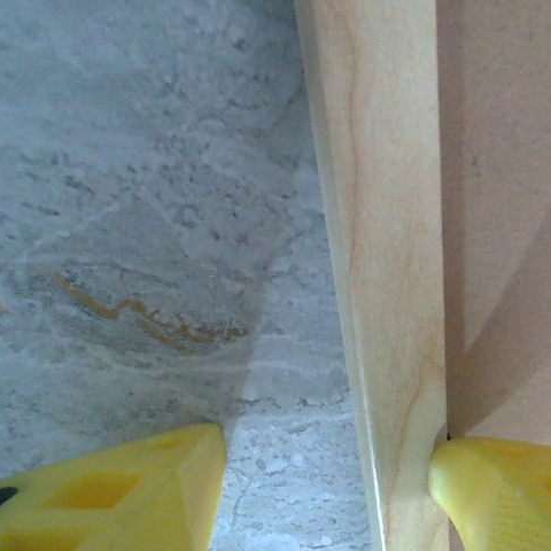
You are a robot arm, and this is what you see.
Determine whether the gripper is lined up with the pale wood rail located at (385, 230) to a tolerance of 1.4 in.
nope
